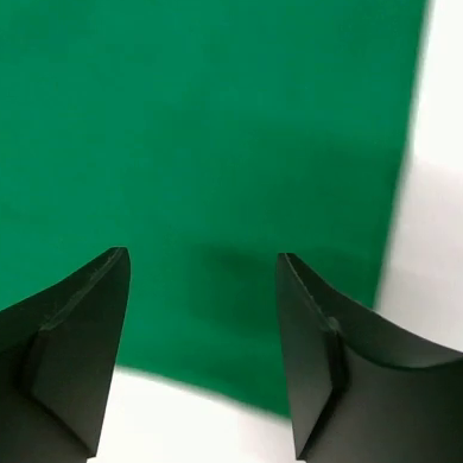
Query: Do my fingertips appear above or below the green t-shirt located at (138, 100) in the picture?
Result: below
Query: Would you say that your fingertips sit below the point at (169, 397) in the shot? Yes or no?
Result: no
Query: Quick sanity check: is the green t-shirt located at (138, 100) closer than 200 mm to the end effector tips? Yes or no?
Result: yes
